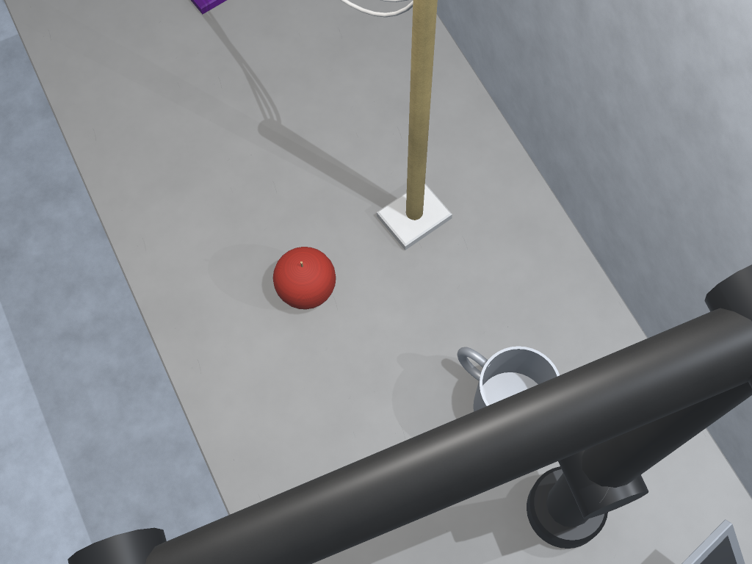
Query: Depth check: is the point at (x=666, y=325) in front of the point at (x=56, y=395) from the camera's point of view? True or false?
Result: True
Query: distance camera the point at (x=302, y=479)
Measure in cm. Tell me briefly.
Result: Maybe 108.7 cm.
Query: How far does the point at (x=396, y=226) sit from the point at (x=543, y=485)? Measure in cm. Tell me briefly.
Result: Around 35.0 cm.
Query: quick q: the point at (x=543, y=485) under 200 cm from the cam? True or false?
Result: True
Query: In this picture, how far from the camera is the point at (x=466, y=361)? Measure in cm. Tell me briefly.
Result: It's 110.3 cm away.
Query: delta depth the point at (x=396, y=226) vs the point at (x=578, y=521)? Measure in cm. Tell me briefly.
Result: 19.1 cm behind.
